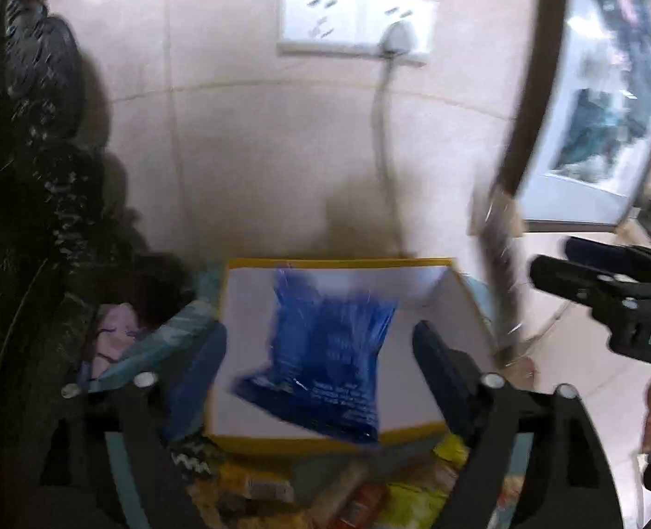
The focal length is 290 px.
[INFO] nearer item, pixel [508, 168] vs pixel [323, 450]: Pixel [323, 450].
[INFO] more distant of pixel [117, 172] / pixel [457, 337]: Pixel [457, 337].
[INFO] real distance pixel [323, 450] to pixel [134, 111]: 44.6cm.
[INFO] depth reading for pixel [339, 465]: 28.6cm.
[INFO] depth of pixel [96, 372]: 29.6cm.
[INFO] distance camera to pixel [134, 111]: 25.0cm.
